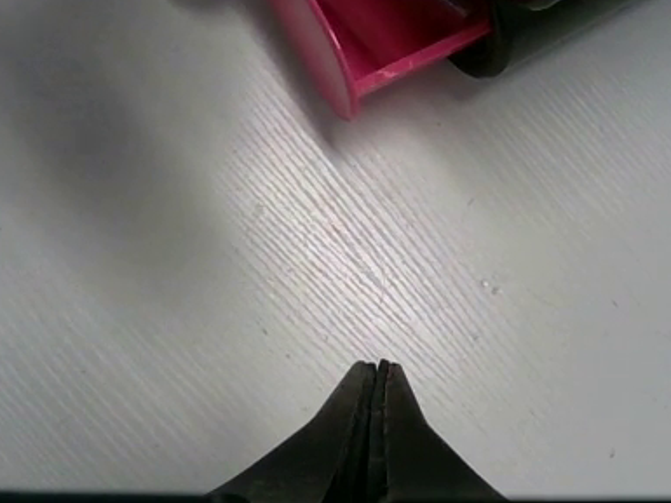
> What's the distance to point (504, 460) from the camera position (cm)? A rough figure will do.
28 cm
> Which lies at the greater depth: point (94, 68) or point (309, 4)?
Point (94, 68)
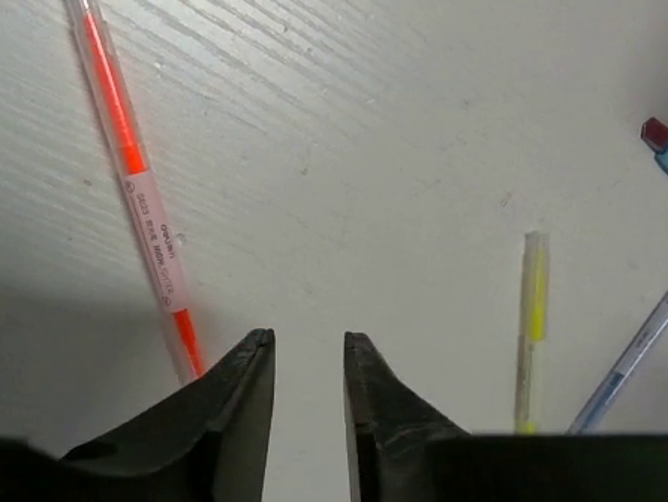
> What's the distance to point (116, 325) from the camera position (cm)? A rough figure will do.
20 cm
> Which lies at the greater depth: point (625, 207) or point (316, 262)?
Point (625, 207)
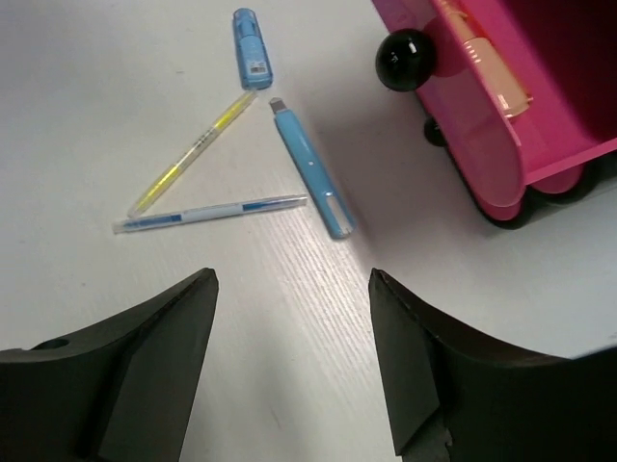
> What's the distance to point (580, 402) from the camera position (cm)? A rough figure will do.
4 cm
> Which lies at the greater depth: point (327, 153) or point (598, 58)?
Point (327, 153)
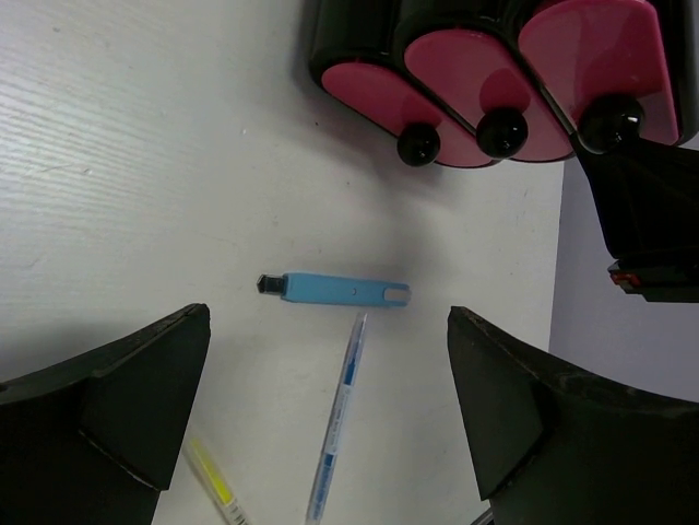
> What's the distance to point (36, 403) from the camera position (cm)? A rough figure will do.
7 cm
> Which lies at the greater depth: point (101, 331) or point (368, 462)?
Point (368, 462)
